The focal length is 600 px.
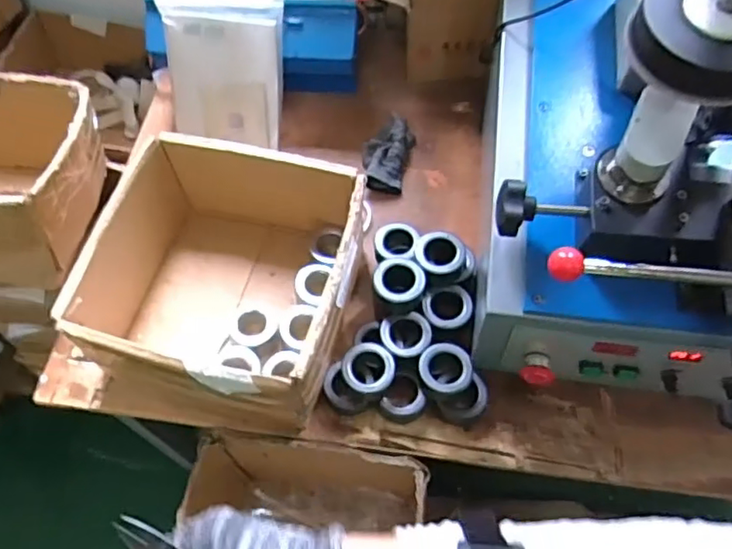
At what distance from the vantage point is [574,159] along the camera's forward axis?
736mm

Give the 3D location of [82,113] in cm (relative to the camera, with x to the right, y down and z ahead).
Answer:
(-43.5, -24.7, 89.4)

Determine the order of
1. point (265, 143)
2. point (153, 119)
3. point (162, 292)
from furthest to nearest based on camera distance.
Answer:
point (153, 119)
point (265, 143)
point (162, 292)

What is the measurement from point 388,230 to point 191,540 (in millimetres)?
589

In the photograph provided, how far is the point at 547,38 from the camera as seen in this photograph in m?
0.806

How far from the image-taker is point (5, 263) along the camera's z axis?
2.696 ft

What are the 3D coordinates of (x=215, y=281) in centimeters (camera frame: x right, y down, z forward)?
(-23.1, 1.0, 90.3)

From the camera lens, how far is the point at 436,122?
1056 millimetres

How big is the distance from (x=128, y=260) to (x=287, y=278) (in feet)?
0.755

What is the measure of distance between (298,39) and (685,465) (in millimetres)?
798

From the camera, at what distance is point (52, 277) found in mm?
841

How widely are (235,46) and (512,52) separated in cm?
41.1

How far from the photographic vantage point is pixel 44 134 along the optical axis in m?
1.040

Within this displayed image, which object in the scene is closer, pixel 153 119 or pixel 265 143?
pixel 265 143

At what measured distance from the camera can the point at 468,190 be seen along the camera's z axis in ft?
3.162

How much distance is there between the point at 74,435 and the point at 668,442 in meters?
1.297

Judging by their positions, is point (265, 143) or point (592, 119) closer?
point (592, 119)

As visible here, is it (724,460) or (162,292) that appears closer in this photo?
(724,460)

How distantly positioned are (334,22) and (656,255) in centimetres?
58.4

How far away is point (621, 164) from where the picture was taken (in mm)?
610

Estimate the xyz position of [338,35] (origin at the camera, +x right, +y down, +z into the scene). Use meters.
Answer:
(-0.044, -0.373, 0.933)

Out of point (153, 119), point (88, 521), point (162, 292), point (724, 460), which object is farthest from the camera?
point (88, 521)

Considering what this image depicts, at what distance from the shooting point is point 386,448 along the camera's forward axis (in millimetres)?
768
